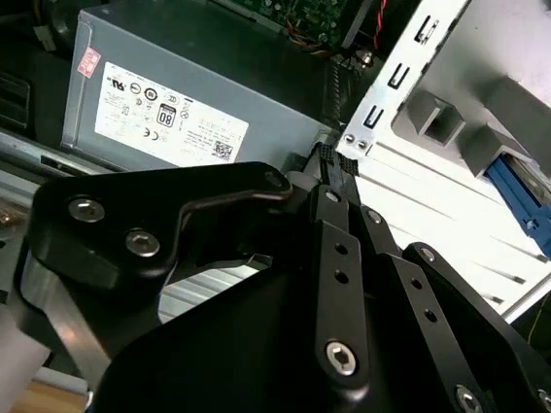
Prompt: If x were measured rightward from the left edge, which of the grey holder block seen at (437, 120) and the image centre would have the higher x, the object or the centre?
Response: The object.

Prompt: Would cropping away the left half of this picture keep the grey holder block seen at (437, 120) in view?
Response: Yes.

